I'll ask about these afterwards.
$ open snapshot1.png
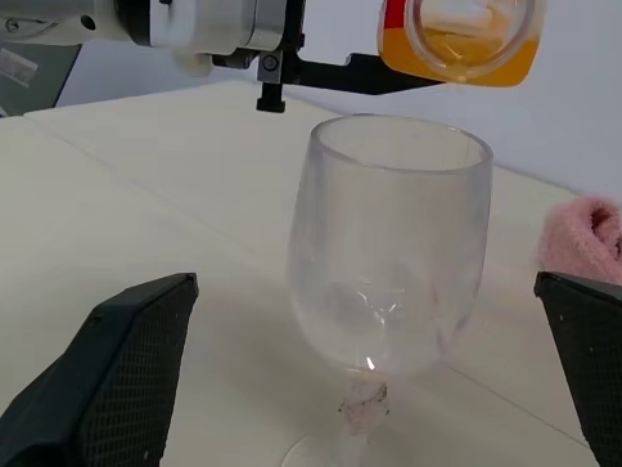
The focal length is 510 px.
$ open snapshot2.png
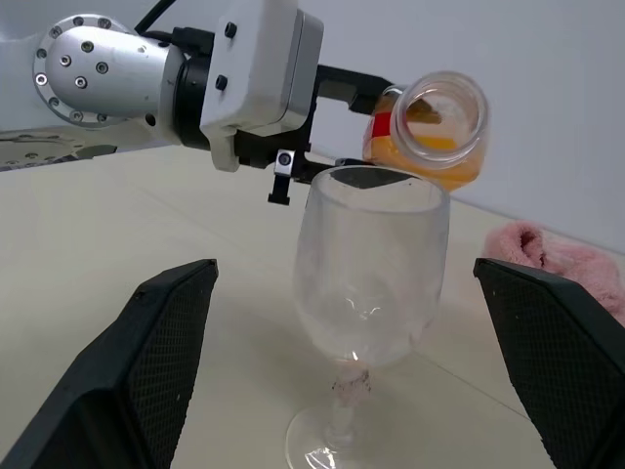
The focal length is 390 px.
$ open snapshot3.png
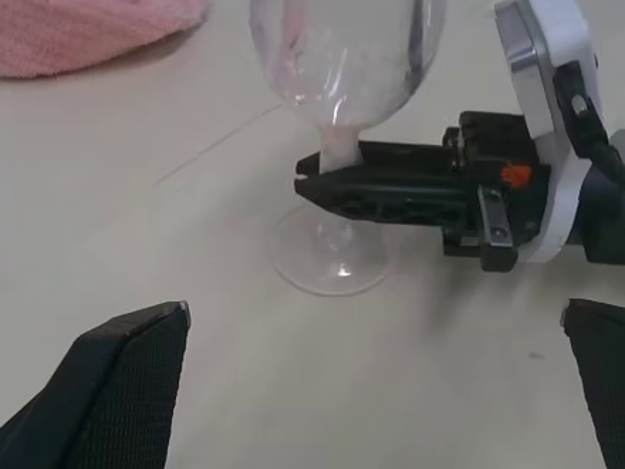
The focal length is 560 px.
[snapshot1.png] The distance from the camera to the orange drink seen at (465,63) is 16.9 cm.
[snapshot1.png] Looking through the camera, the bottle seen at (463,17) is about 16.4 cm away.
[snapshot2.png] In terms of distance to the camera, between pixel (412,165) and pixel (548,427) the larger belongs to pixel (412,165).
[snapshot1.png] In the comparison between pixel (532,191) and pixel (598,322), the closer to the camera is pixel (598,322).
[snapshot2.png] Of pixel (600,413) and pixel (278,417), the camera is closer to pixel (600,413).
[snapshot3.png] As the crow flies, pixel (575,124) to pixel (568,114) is 0.4 cm.
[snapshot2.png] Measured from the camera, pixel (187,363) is 8.0 cm away.
